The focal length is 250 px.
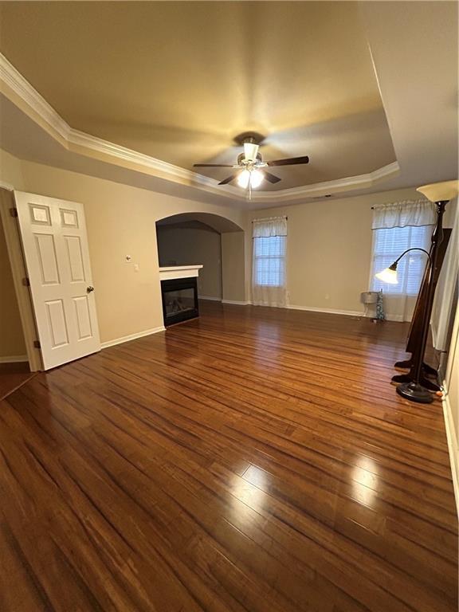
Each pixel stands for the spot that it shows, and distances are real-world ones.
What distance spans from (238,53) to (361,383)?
304cm

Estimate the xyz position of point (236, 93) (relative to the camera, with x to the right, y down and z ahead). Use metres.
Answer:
(0.06, -1.84, 2.18)

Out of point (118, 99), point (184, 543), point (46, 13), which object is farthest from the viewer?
point (118, 99)

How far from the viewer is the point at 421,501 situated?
1.41 meters

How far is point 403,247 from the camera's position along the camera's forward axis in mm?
4797

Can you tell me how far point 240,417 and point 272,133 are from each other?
10.0ft

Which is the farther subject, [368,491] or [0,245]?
[0,245]

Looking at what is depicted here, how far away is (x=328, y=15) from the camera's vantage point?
4.87 ft

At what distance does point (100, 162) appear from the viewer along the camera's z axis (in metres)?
3.14

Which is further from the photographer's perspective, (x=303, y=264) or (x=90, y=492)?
(x=303, y=264)

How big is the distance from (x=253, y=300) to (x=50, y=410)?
5.35 meters

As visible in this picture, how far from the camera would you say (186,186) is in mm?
4227

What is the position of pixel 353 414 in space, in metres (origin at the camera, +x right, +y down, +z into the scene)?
(1.06, 0.93, 2.17)

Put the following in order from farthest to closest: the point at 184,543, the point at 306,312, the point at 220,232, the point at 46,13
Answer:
the point at 220,232
the point at 306,312
the point at 46,13
the point at 184,543

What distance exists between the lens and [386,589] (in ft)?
3.42

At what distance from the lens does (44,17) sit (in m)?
1.49

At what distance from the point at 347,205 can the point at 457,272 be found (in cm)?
325

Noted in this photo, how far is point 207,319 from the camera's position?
18.2ft

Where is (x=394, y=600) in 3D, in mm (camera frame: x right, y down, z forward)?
(656, 1174, 1007)

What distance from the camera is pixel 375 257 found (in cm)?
513

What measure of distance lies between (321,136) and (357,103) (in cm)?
67

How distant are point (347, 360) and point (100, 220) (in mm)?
3973
